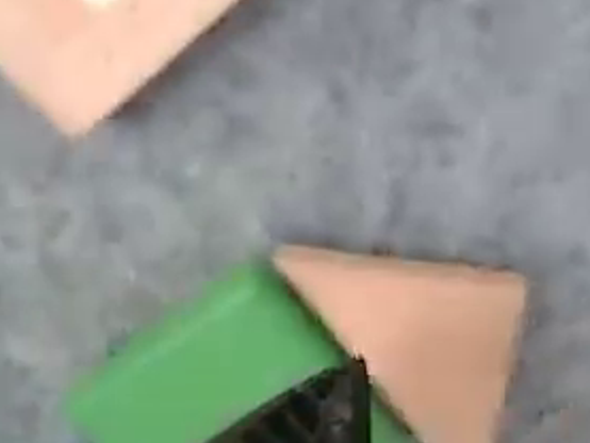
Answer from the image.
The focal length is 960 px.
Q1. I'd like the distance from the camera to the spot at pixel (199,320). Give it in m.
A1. 0.141 m.

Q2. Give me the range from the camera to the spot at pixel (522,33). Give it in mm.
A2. 125 mm.

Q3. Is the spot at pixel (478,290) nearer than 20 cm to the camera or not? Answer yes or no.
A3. Yes.

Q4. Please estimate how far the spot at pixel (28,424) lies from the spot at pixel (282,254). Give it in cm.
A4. 5.2 cm.

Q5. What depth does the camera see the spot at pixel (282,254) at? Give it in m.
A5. 0.137 m.

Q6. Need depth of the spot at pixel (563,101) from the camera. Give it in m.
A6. 0.128 m.

